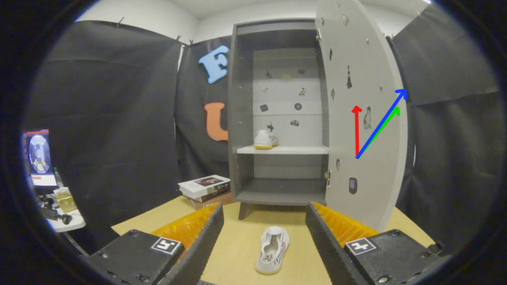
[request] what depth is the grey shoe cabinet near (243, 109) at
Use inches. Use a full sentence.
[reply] The camera sees the grey shoe cabinet near (243, 109) at a depth of 26.9 in.
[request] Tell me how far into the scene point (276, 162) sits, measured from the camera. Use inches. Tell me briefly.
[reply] Point (276, 162) sits 30.9 in from the camera.
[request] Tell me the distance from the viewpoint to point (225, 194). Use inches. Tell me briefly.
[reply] The distance from the camera to point (225, 194) is 30.4 in.
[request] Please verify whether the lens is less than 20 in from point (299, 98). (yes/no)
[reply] no
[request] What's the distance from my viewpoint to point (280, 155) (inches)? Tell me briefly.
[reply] The z-distance from the camera to point (280, 155) is 30.5 in.
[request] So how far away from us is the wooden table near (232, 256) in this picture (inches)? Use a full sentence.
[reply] Judging by eye, the wooden table near (232, 256) is 14.9 in from the camera.
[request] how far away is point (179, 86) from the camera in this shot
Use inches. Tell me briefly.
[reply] The depth of point (179, 86) is 45.7 in.
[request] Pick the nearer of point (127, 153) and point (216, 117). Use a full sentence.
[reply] Comparing point (127, 153) with point (216, 117), the nearer to the camera is point (127, 153).
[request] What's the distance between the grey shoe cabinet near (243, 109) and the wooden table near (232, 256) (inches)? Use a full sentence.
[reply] Measured point to point, the grey shoe cabinet near (243, 109) and the wooden table near (232, 256) are 24.6 in apart.
